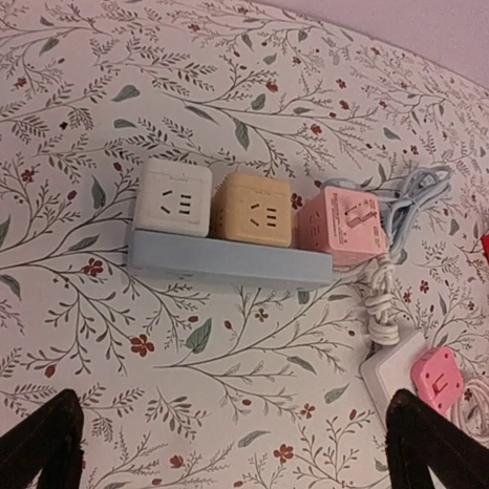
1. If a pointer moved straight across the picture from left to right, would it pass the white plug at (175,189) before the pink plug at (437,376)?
yes
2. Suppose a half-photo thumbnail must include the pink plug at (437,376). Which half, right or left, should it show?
right
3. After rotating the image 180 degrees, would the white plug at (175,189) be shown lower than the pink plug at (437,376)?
yes
